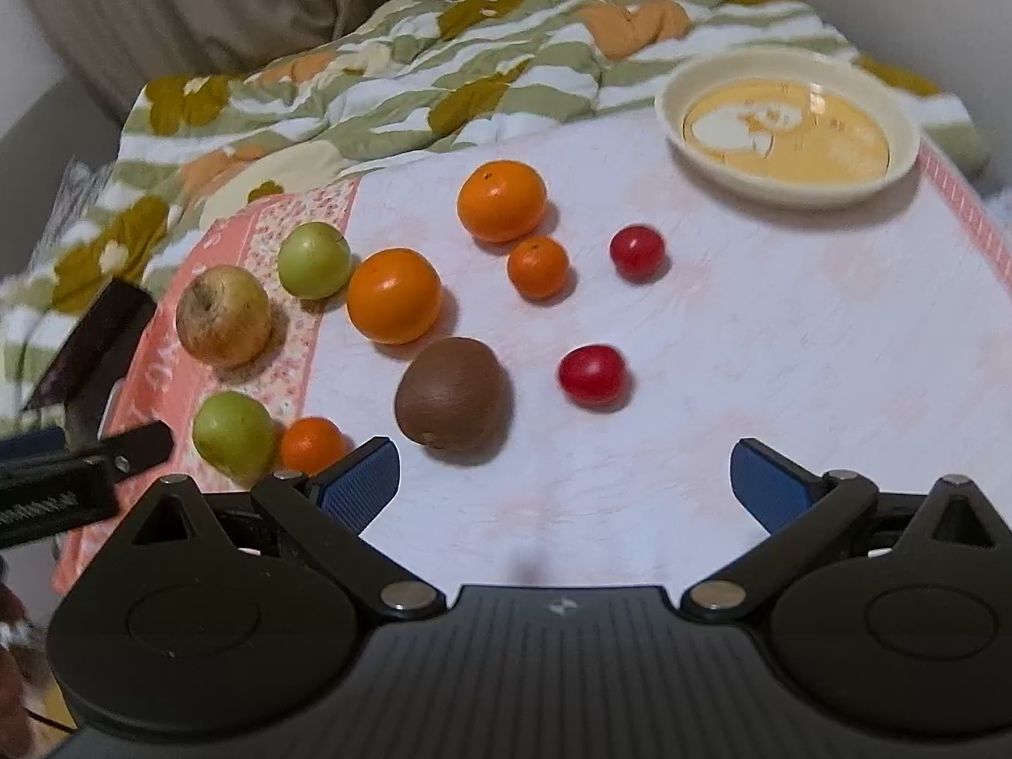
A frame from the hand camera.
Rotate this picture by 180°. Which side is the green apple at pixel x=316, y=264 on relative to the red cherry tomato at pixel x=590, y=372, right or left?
right
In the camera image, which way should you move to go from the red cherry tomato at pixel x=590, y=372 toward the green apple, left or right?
left
